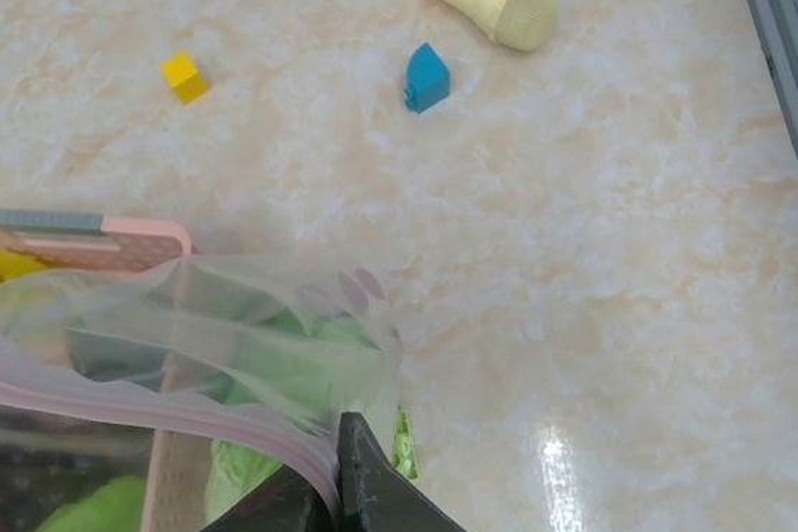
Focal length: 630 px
Please say if the yellow block at (179, 69) is on the left or right of the tool.

Left.

Going 20in along the direction the fingers point: short of the yellow block at (179, 69) still? Return a boolean.

False

